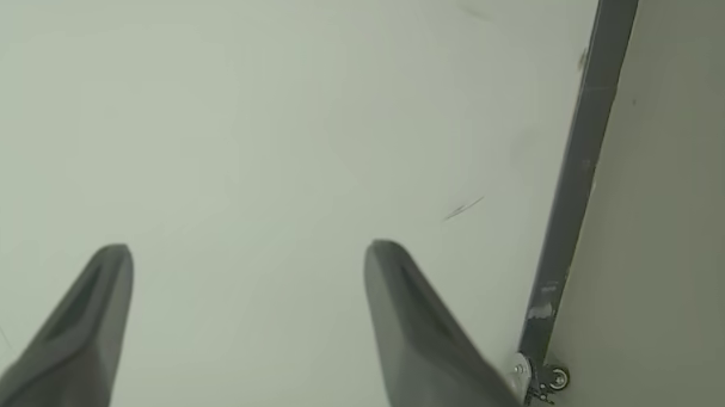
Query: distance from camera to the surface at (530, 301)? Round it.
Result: 0.93 meters
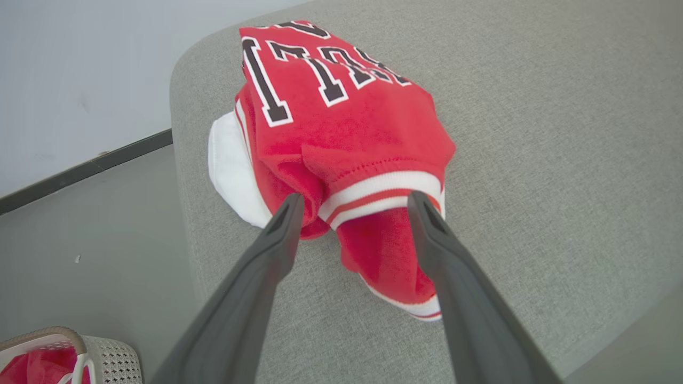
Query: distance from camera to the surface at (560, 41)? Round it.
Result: 0.28 meters
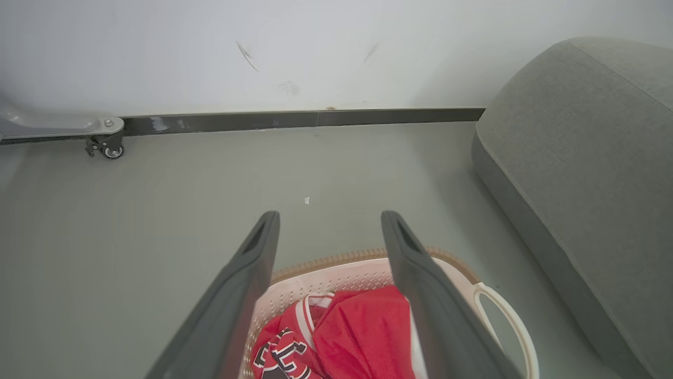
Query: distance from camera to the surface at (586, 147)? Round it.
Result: 0.36 meters
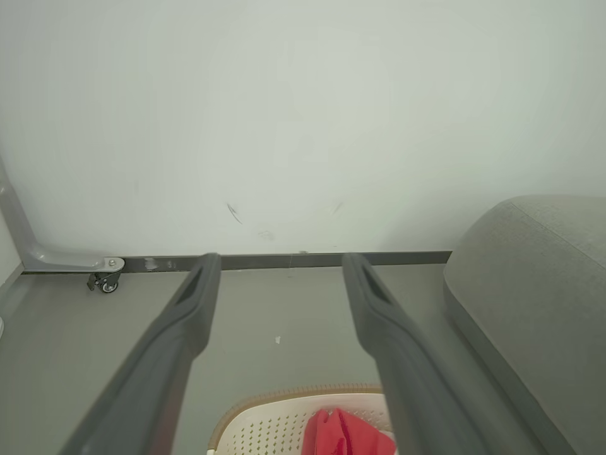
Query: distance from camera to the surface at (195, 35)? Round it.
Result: 0.49 meters
